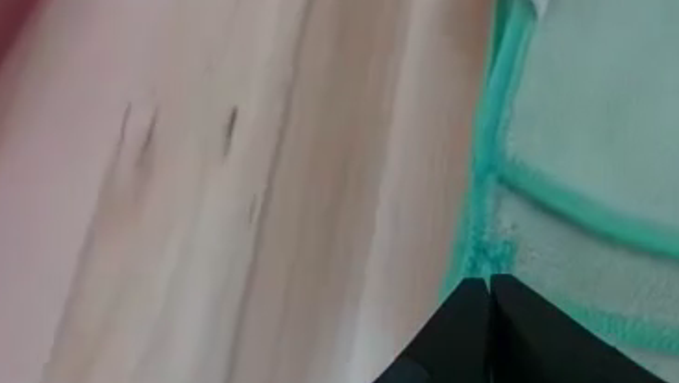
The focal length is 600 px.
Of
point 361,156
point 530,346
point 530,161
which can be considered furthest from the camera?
point 361,156

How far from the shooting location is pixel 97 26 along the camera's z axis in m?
0.217

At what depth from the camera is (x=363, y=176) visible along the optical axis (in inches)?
6.68

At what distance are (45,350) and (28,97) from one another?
0.281 feet

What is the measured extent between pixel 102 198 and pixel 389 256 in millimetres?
91

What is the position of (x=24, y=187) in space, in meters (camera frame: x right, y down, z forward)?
(-0.097, -0.001, 0.203)

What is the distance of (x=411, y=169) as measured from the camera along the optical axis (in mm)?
166

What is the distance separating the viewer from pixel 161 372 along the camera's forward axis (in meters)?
0.168

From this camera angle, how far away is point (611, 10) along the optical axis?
0.525 feet

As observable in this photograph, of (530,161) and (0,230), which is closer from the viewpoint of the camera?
(530,161)

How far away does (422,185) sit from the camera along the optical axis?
163 millimetres

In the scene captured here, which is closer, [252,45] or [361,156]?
[361,156]

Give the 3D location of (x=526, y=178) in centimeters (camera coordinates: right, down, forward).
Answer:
(4.8, -0.3, 15.0)

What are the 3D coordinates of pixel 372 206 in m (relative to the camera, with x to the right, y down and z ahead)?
(0.010, 0.004, 0.166)

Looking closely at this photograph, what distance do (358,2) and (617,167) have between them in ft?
0.312

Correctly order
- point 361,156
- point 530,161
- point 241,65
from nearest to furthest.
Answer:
point 530,161 → point 361,156 → point 241,65

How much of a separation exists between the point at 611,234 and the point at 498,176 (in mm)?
32

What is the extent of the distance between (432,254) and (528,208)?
2.8 centimetres

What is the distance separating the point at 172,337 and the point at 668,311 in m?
0.129

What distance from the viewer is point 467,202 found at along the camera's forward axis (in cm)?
15.8

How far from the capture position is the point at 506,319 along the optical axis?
0.086 meters

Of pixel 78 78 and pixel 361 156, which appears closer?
pixel 361 156

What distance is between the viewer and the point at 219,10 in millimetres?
205
